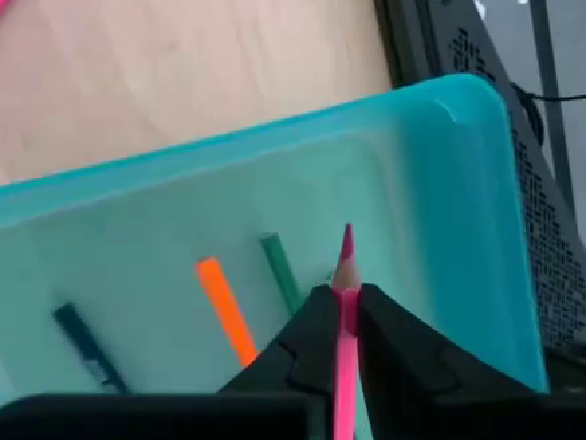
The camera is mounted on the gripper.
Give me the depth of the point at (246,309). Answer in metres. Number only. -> 0.18
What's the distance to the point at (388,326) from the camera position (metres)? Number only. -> 0.08
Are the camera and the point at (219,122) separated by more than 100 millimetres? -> yes
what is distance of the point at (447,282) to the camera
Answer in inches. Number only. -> 7
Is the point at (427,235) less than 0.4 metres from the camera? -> yes
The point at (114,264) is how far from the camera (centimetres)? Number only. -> 16
